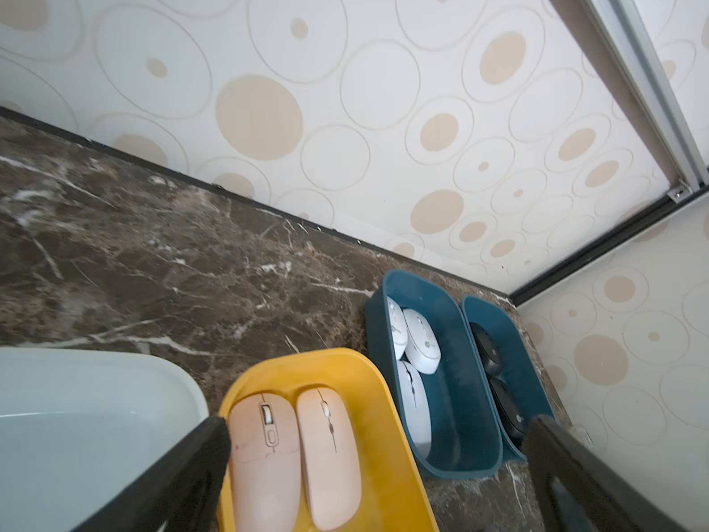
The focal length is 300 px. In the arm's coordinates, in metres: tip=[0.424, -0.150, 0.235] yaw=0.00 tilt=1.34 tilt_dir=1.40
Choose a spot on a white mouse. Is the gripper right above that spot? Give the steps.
White mouse: at (416, 407)
Spot straight below the gripper: (198, 529)
Gap right in the image ≈ 0.200 m
Gap up in the image ≈ 0.120 m
Image right, in the arm's axes = (cos(yaw), sin(yaw)) = (cos(0.00), sin(0.00)) = (1.000, 0.000)
Image up, in the arm's axes = (-sin(yaw), cos(yaw)) = (0.000, 1.000)
Move = gap right * image right + gap up * image up = 0.200 * (1.000, 0.000) + 0.120 * (0.000, 1.000) = (0.200, 0.120) m
Target = tip + move = (0.424, -0.150) + (0.200, 0.120) = (0.624, -0.030) m
Distance to move = sqrt(0.200^2 + 0.120^2) = 0.233 m
Lined up (within 0.02 m)? 0.233 >= 0.02, so no
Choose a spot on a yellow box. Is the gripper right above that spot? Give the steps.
Yellow box: at (395, 508)
Spot straight below the gripper: (198, 529)
Gap right in the image ≈ 0.162 m
Gap up in the image ≈ 0.024 m
Image right, in the arm's axes = (cos(yaw), sin(yaw)) = (cos(0.00), sin(0.00)) = (1.000, 0.000)
Image up, in the arm's axes = (-sin(yaw), cos(yaw)) = (0.000, 1.000)
Move = gap right * image right + gap up * image up = 0.162 * (1.000, 0.000) + 0.024 * (0.000, 1.000) = (0.162, 0.024) m
Target = tip + move = (0.424, -0.150) + (0.162, 0.024) = (0.586, -0.126) m
Distance to move = sqrt(0.162^2 + 0.024^2) = 0.164 m
Lined up (within 0.02 m)? 0.164 >= 0.02, so no
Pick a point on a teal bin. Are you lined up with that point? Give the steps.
Teal bin: at (464, 456)
Spot straight below the gripper: (198, 529)
Gap right in the image ≈ 0.287 m
Gap up in the image ≈ 0.087 m
Image right, in the arm's axes = (cos(yaw), sin(yaw)) = (cos(0.00), sin(0.00)) = (1.000, 0.000)
Image up, in the arm's axes = (-sin(yaw), cos(yaw)) = (0.000, 1.000)
Move = gap right * image right + gap up * image up = 0.287 * (1.000, 0.000) + 0.087 * (0.000, 1.000) = (0.287, 0.087) m
Target = tip + move = (0.424, -0.150) + (0.287, 0.087) = (0.711, -0.063) m
Distance to move = sqrt(0.287^2 + 0.087^2) = 0.300 m
Lined up (within 0.02 m)? 0.300 >= 0.02, so no
